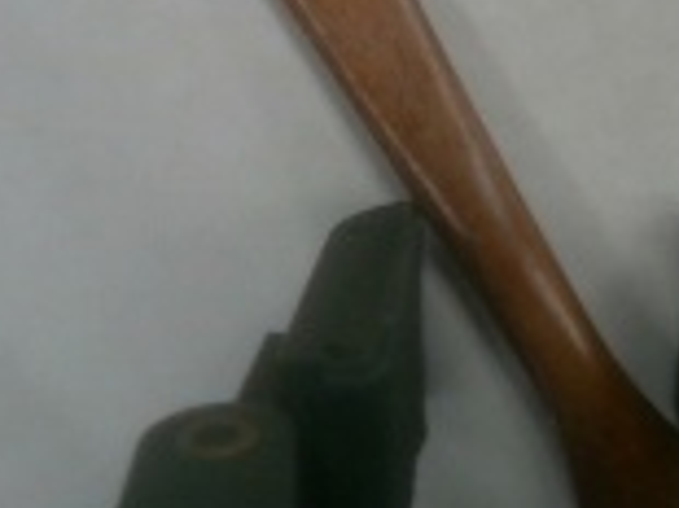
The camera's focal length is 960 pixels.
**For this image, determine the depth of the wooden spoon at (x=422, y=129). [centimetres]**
10.6 cm from the camera.

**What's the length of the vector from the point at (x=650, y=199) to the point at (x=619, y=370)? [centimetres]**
It comes to 2.0 cm.

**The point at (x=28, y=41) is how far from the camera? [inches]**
4.5 in, roughly.

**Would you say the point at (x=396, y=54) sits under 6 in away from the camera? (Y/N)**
Y.

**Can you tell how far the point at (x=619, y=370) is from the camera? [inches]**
It's about 4.2 in away.

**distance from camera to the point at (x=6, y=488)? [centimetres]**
It's about 12.0 cm away.

